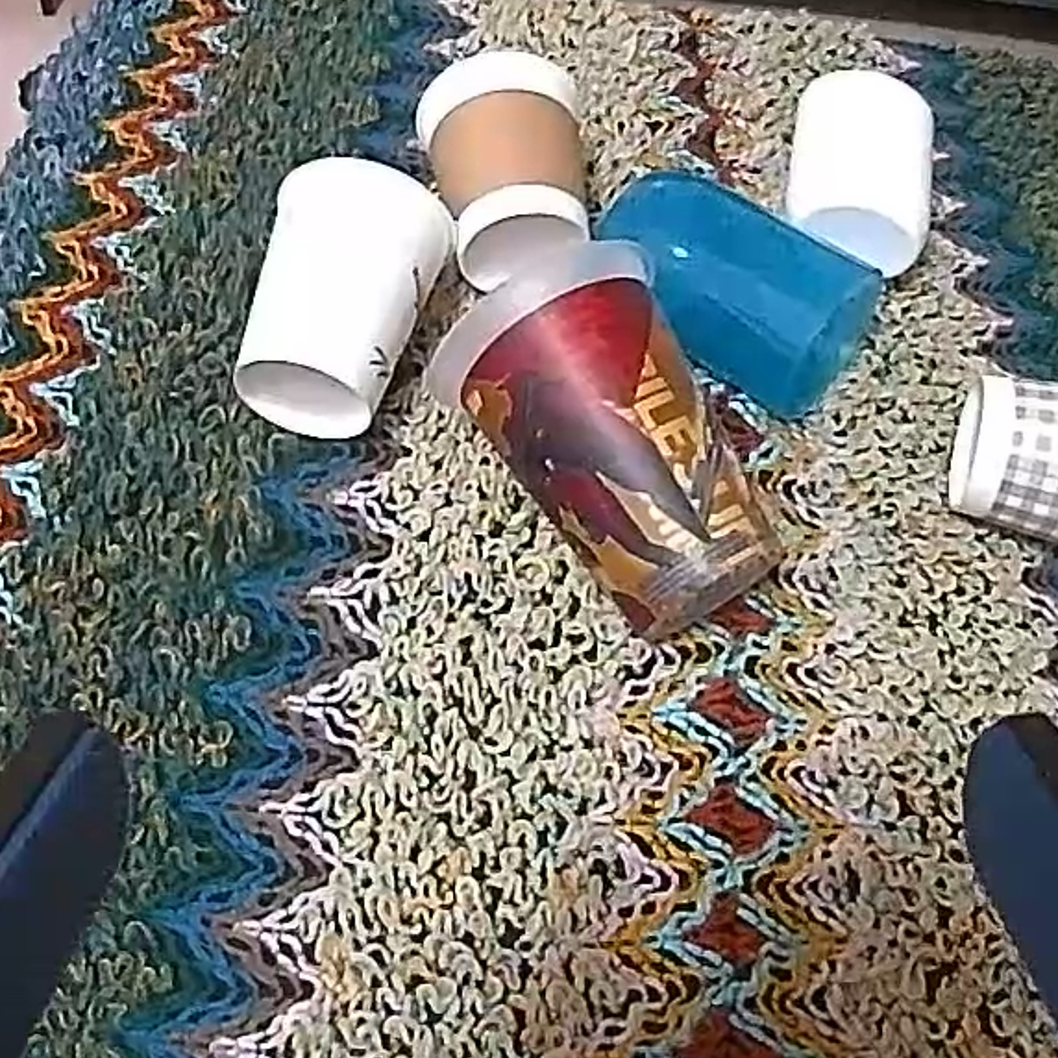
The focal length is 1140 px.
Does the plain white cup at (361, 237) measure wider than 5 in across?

No

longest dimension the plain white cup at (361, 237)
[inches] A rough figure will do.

4 in

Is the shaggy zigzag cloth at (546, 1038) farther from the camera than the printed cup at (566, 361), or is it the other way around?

The printed cup

